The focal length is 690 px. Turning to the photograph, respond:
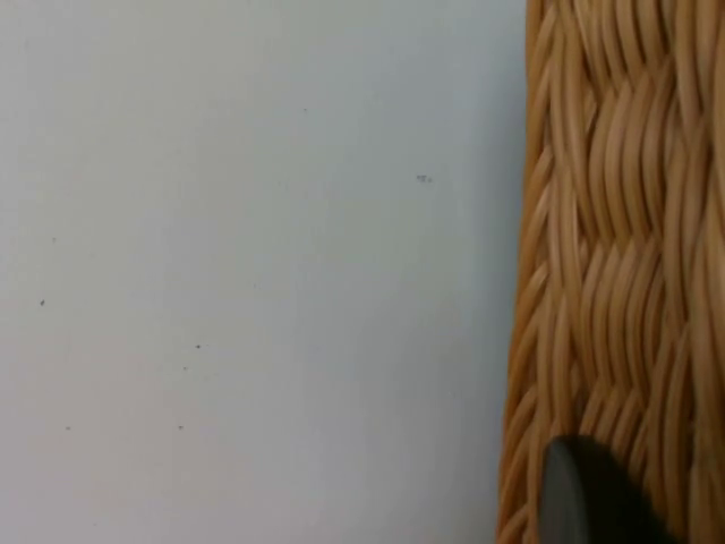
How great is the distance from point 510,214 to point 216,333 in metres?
0.12

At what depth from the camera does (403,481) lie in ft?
0.72

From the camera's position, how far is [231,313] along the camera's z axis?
0.20 metres

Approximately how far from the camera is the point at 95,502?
17.4 cm

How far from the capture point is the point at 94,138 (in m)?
0.18

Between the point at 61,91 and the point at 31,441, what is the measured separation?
8.5 cm

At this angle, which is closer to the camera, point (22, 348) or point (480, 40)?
point (22, 348)

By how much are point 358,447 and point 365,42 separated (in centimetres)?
12.8

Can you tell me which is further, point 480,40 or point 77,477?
point 480,40

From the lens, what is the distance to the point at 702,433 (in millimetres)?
102

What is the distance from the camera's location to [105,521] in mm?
176

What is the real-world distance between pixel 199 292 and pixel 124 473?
5.0 centimetres

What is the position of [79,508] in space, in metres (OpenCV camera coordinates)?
(-0.070, 0.055, 0.172)

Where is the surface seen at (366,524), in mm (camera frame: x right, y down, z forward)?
(0, 73, 214)

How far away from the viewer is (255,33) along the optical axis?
202mm

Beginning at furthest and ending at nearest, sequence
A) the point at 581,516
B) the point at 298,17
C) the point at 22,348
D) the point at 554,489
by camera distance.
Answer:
the point at 298,17, the point at 22,348, the point at 554,489, the point at 581,516

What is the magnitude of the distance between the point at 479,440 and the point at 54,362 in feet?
0.45

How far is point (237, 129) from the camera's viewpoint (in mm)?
198

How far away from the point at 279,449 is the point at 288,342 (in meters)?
0.03

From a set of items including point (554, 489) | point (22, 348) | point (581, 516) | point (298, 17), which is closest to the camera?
point (581, 516)

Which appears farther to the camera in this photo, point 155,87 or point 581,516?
point 155,87

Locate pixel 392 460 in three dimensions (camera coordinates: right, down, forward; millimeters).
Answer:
(8, 56, 219)

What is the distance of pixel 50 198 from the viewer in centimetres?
17.0
